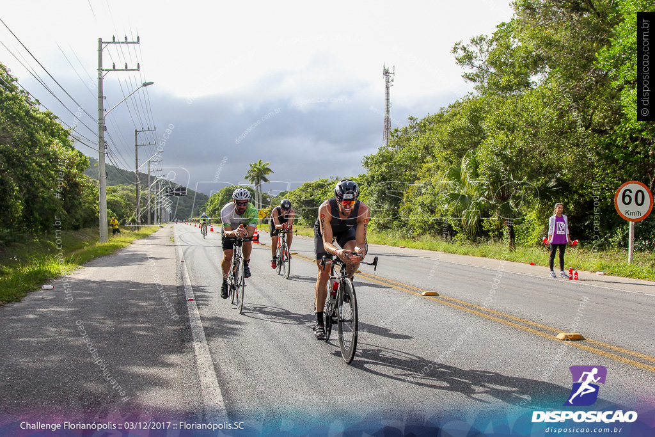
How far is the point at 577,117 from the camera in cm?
1594

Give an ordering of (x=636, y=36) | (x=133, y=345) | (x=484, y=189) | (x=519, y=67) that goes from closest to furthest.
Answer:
(x=133, y=345) → (x=636, y=36) → (x=484, y=189) → (x=519, y=67)

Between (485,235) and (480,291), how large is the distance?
52.4ft

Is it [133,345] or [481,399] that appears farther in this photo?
[133,345]

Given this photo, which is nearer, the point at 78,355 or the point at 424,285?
the point at 78,355

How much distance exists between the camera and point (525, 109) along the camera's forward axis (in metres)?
17.4

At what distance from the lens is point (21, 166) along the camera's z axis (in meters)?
12.5

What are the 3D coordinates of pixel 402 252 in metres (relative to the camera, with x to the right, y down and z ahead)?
(3.80, 1.71, 21.58)

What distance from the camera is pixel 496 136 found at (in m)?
17.8

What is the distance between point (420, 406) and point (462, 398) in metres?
0.42

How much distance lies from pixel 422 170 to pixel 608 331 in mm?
26575

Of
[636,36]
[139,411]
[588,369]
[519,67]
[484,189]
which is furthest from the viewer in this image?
[519,67]

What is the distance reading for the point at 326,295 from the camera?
5449 millimetres

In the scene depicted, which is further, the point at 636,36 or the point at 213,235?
the point at 213,235

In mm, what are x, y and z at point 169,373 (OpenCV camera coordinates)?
(-1570, 1547, 4254)

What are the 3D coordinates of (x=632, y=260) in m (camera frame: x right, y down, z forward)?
(9.07, 1.26, 12.72)

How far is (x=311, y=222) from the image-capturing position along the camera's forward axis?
58.2m

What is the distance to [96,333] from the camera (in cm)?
576

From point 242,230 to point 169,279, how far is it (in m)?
4.90

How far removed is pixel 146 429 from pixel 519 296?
741 centimetres

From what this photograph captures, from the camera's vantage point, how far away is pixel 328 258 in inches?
208

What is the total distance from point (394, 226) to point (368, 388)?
28347 mm

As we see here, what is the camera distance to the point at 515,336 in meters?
5.59
